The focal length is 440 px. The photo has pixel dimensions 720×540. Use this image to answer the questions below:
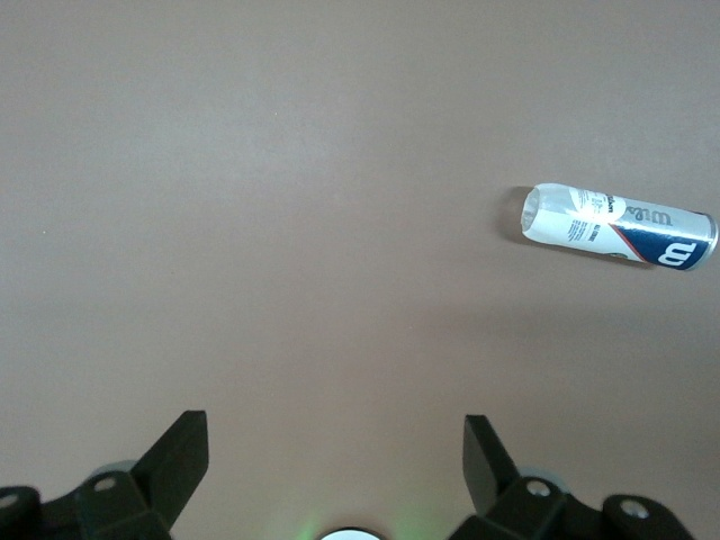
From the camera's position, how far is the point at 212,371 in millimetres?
661

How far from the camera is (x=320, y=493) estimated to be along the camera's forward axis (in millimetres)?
691

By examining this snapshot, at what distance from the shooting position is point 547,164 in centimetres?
58.0

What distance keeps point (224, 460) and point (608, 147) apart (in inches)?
28.51

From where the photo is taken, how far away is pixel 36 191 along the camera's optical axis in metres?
0.622

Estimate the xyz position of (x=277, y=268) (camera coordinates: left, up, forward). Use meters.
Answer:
(0.124, 0.009, 0.626)

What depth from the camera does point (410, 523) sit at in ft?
2.274

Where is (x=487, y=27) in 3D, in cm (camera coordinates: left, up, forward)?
(-15.8, 31.6, 55.2)

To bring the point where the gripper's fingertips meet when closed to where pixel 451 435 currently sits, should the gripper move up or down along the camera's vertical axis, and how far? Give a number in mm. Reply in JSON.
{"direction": "down", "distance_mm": 183}

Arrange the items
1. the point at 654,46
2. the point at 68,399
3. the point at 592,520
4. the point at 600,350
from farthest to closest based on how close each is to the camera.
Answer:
the point at 68,399, the point at 600,350, the point at 654,46, the point at 592,520

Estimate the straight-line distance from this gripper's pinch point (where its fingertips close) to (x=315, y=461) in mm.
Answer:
570

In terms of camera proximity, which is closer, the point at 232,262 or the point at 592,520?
the point at 592,520

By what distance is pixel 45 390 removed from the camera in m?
0.682

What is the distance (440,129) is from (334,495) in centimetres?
57.5

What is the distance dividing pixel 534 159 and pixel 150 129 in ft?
1.724

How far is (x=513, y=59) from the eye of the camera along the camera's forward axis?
55.7 cm

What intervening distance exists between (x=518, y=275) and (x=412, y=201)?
7.10 inches

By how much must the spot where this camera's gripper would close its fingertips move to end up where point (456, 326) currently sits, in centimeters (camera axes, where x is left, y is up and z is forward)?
(-14.4, -1.3, 46.4)

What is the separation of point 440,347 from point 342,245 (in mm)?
204

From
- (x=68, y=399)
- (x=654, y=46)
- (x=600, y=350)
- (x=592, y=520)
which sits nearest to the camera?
(x=592, y=520)

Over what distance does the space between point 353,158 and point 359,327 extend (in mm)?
240

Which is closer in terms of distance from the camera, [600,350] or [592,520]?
[592,520]

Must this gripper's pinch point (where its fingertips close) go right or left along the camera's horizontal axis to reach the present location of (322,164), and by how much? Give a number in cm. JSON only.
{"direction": "left", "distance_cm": 4.6}

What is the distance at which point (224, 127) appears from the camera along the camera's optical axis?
592mm

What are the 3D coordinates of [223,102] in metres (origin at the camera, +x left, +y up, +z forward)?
(0.189, 0.232, 0.586)

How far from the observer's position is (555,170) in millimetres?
581

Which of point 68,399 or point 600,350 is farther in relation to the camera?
point 68,399
